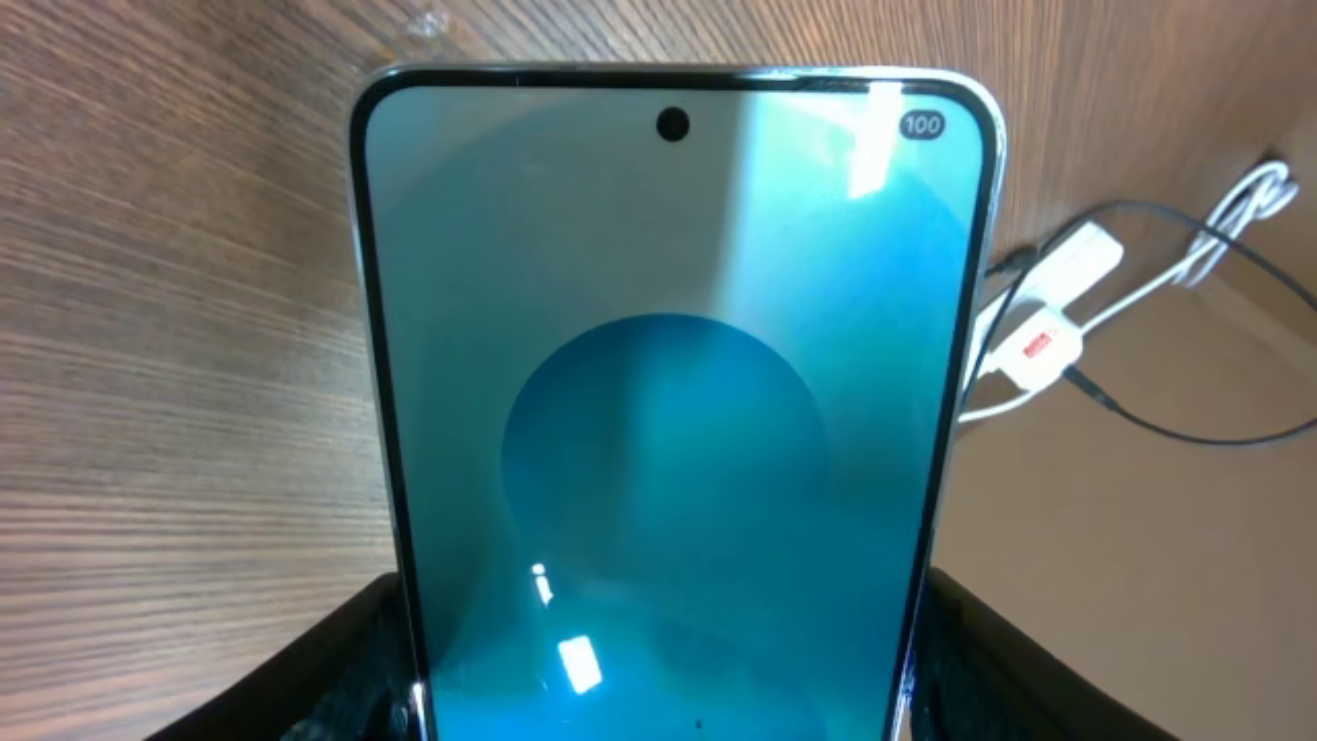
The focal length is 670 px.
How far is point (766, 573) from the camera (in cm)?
8.5
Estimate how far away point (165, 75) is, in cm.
10.1
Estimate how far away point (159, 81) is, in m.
0.101
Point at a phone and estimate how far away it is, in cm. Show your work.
Position in the image: (669, 245)
Edge pixels: (379, 404), (955, 404)
Size in pixels = 955 - 379 = 576 px
Real size ~ 6.7 cm
Depth = focal length * real size / size in pixels = 670 * 6.7 / 576 = 7.8 cm
